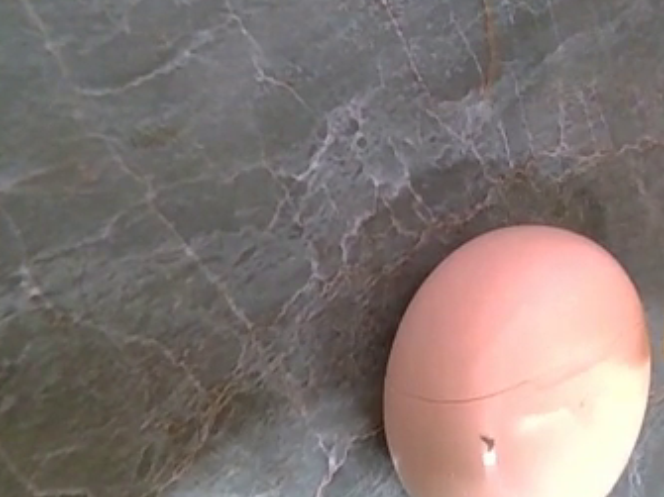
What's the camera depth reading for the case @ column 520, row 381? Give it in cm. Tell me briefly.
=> Approximately 10.5 centimetres.
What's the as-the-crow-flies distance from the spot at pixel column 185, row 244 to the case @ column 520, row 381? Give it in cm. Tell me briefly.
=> Looks like 4.8 centimetres.
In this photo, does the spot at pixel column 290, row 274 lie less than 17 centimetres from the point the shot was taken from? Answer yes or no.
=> yes
